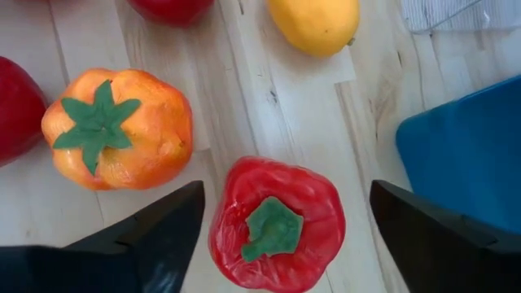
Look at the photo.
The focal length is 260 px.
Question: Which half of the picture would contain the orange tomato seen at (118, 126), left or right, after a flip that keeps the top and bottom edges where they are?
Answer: right

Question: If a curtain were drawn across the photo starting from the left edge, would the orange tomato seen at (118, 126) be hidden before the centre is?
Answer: yes

